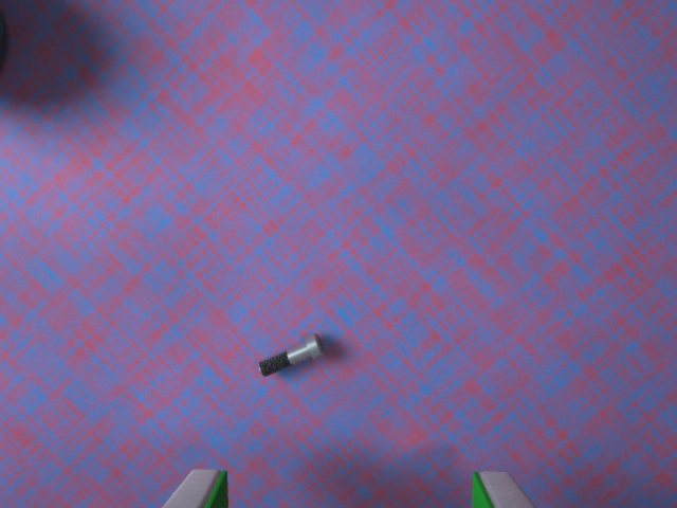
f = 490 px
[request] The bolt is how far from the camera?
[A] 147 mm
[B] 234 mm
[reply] [A] 147 mm
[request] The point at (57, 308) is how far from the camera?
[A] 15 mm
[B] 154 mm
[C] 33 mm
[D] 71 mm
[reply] [B] 154 mm
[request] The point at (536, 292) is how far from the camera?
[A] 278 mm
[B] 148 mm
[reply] [B] 148 mm
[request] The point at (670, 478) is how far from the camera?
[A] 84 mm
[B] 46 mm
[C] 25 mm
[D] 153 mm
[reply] [D] 153 mm
